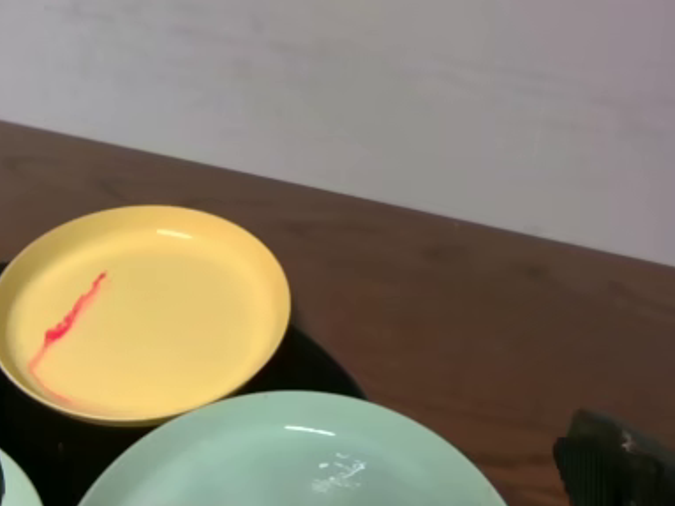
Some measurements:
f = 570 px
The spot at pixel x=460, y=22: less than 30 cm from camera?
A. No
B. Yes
A. No
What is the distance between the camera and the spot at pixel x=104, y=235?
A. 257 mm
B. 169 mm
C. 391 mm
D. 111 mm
C. 391 mm
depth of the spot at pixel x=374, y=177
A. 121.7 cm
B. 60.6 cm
B. 60.6 cm
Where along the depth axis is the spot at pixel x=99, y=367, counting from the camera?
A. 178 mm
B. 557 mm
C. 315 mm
C. 315 mm
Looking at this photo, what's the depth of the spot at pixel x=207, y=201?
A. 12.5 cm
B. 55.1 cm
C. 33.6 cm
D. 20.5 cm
B. 55.1 cm
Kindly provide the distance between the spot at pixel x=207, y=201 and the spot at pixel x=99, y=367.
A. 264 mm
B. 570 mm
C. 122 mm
A. 264 mm
